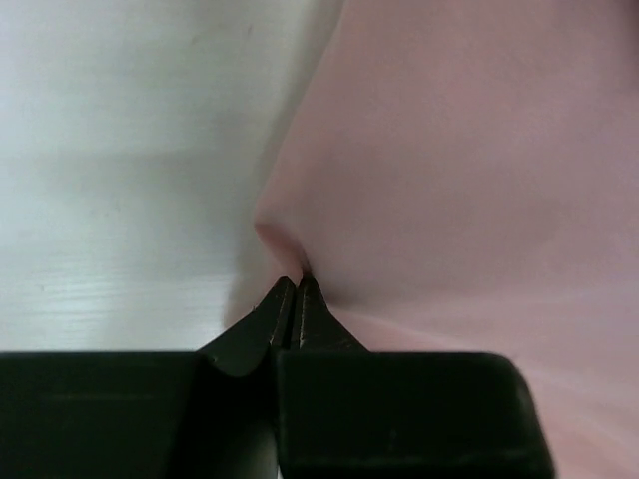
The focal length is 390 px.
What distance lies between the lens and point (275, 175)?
0.125 meters

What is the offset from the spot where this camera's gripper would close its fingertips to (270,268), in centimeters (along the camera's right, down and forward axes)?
(-1.2, -0.6, 1.0)

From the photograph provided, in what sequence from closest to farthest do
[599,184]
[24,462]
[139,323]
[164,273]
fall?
[24,462] < [599,184] < [164,273] < [139,323]

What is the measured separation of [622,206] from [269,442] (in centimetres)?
13.0

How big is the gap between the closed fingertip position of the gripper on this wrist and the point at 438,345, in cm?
6.6

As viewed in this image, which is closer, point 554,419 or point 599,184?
point 599,184

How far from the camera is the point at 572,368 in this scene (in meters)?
0.171

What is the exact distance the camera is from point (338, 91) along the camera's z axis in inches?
4.20

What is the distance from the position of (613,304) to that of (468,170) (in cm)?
8.8

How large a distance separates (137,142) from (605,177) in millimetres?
141

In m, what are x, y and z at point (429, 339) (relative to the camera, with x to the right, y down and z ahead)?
(0.049, 0.040, 0.163)

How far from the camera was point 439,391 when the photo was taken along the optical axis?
0.104ft

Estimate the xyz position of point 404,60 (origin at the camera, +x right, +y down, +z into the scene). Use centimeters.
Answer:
(2.4, -4.7, 10.0)

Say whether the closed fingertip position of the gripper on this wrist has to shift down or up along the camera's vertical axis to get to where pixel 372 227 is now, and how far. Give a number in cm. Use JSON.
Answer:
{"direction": "up", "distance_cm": 2.2}

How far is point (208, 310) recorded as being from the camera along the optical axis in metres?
0.177

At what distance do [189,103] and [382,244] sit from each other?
75 mm

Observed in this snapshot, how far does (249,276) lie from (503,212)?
0.323 ft

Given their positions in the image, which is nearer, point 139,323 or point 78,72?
point 78,72

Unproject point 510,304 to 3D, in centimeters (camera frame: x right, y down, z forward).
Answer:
(7.8, 2.4, 15.2)

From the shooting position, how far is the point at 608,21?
0.309 feet

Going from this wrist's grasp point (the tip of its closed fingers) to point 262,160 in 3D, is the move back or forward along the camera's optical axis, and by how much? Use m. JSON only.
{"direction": "back", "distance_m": 0.029}

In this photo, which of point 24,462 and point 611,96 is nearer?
point 24,462

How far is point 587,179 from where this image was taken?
0.392 ft

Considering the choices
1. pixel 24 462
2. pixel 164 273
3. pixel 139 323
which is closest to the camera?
pixel 24 462

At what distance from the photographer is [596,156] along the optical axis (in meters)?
0.115

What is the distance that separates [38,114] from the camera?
0.103m
